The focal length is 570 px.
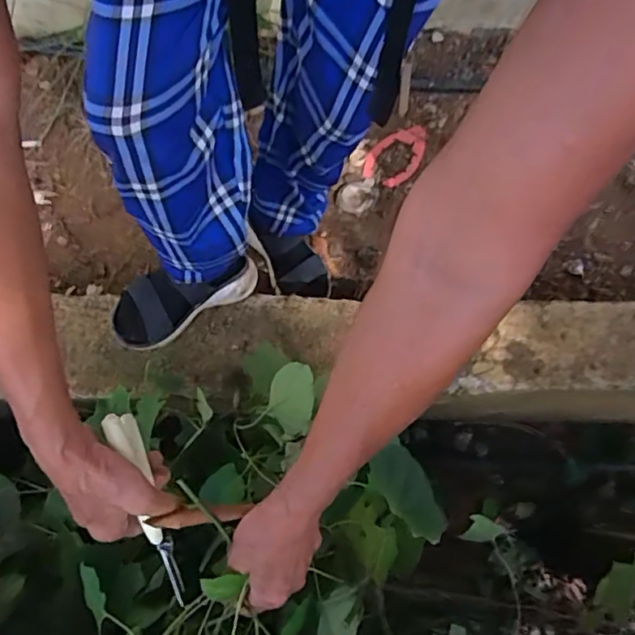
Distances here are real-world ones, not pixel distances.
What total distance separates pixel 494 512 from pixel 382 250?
632 mm

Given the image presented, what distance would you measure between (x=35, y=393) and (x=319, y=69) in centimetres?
48.9

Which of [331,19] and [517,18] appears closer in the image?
[331,19]

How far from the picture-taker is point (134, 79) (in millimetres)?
481

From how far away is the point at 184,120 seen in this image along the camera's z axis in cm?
54.5

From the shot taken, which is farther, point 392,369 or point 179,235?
point 179,235

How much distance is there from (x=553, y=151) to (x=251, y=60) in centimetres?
46.7

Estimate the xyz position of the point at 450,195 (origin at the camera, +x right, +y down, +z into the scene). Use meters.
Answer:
(0.057, -0.052, 0.262)

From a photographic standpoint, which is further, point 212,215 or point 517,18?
point 517,18

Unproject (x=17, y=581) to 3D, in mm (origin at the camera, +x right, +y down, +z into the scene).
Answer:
(-344, 303, 601)

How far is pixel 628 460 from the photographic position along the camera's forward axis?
1.344 meters

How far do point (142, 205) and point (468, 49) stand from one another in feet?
2.888

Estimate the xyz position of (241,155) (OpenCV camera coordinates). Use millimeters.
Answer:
(-87, -177, 653)

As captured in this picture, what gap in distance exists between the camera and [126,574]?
564mm

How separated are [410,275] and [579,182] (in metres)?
0.080

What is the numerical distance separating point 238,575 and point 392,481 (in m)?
0.174

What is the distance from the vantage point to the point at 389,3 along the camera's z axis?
0.570 m

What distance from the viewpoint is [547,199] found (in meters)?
0.242

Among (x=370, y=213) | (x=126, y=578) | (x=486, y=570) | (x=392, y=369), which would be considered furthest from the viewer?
(x=486, y=570)

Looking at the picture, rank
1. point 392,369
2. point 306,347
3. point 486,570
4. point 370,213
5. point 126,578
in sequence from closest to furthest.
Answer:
point 392,369 → point 126,578 → point 306,347 → point 370,213 → point 486,570

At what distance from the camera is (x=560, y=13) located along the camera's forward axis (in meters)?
0.224

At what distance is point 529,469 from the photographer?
4.236ft

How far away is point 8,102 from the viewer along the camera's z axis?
27.3 cm
